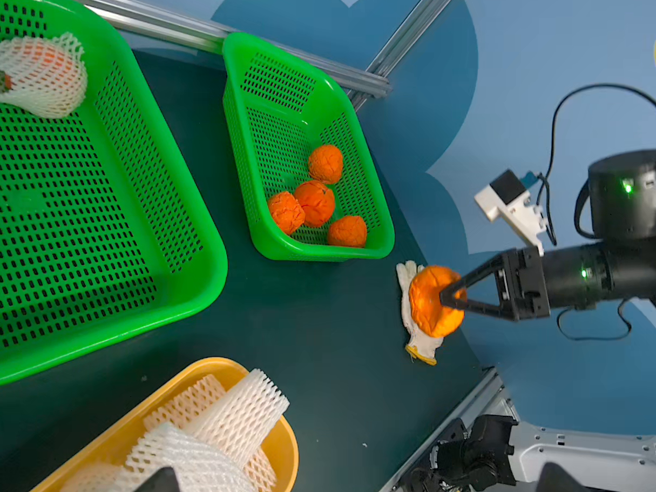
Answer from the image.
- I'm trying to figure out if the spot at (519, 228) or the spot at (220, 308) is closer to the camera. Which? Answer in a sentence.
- That would be the spot at (519, 228).
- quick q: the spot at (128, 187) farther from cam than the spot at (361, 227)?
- No
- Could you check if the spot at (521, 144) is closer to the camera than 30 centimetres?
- No
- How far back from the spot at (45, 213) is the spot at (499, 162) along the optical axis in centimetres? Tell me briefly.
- Just about 32.4 centimetres.
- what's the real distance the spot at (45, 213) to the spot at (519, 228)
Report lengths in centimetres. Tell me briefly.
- roughly 49.8 centimetres
